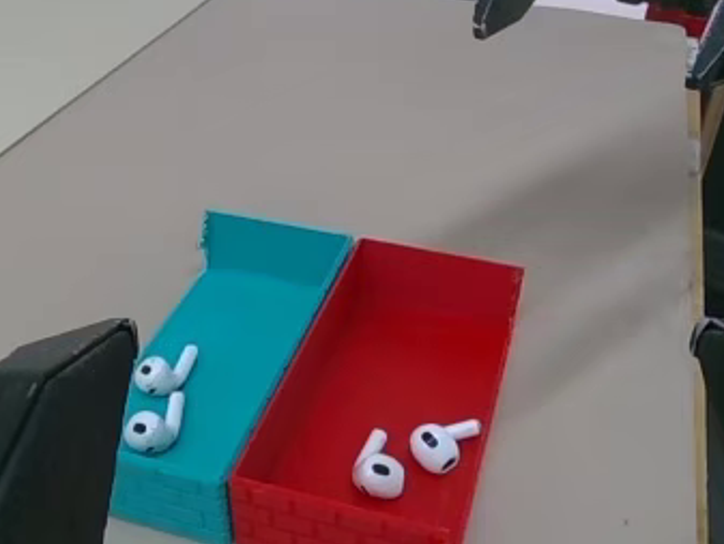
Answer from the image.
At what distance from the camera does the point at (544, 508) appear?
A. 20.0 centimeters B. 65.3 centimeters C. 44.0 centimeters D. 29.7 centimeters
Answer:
D
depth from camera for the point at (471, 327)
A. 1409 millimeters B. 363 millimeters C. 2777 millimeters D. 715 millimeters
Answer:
B
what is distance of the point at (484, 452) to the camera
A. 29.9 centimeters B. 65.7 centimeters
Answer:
A
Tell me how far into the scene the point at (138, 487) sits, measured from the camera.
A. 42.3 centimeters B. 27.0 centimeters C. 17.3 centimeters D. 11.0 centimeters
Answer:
B
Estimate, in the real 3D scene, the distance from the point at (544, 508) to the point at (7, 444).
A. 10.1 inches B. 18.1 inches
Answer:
A
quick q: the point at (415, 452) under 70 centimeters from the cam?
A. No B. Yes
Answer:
B
